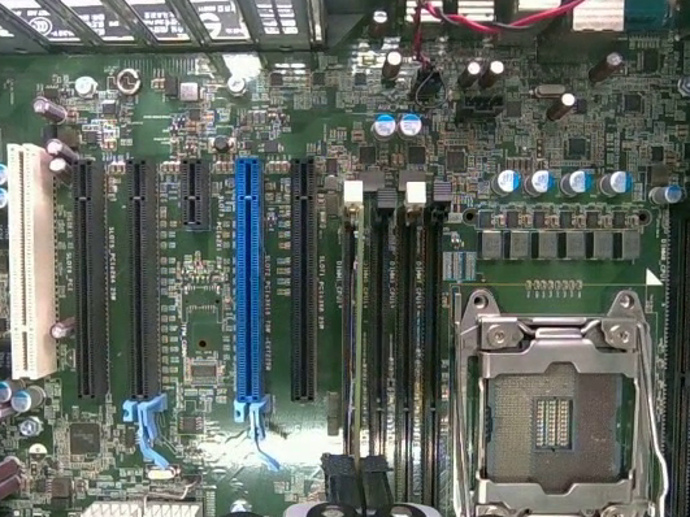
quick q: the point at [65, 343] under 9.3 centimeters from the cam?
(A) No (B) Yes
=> (A)
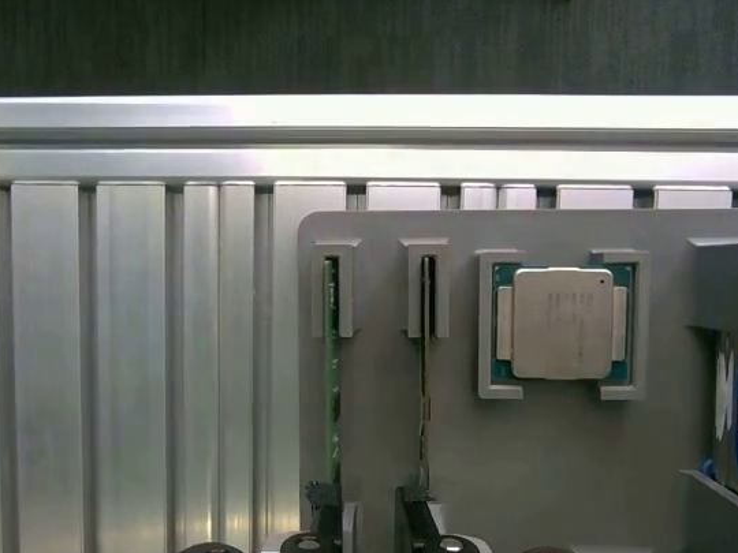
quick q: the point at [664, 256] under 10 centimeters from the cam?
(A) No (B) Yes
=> (A)
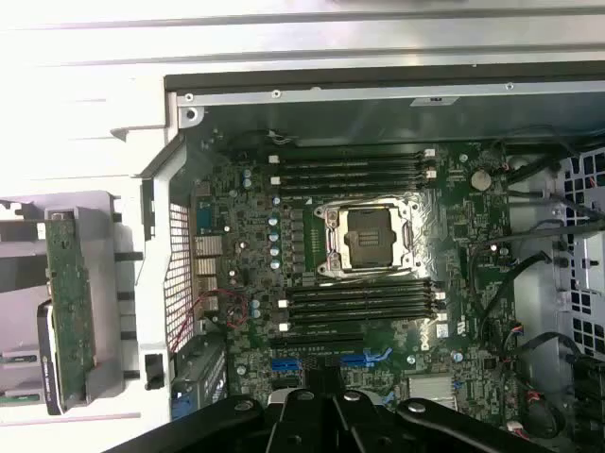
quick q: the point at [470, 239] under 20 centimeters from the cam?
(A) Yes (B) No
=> (B)
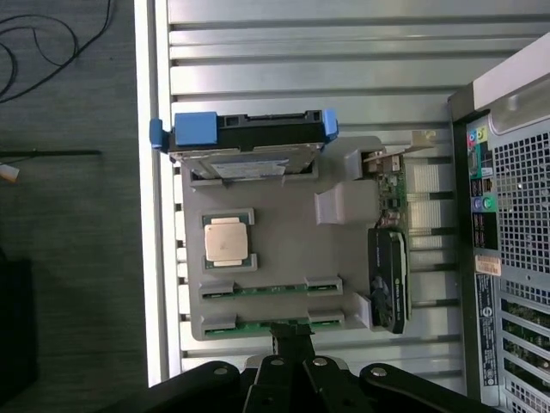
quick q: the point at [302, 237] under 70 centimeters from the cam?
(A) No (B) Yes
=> (B)
